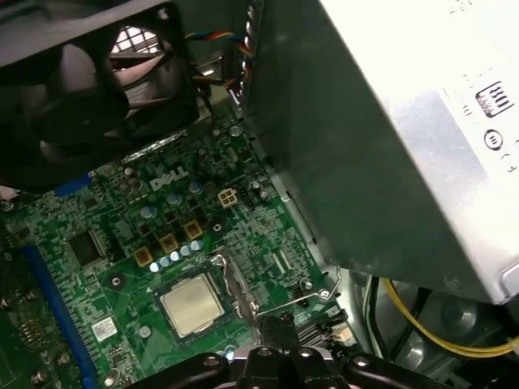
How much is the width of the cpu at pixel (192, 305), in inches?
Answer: 1.3
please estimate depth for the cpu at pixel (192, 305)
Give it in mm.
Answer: 211
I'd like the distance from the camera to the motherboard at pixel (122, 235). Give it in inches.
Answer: 8.5
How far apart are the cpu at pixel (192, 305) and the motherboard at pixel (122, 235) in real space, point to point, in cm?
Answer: 6.7
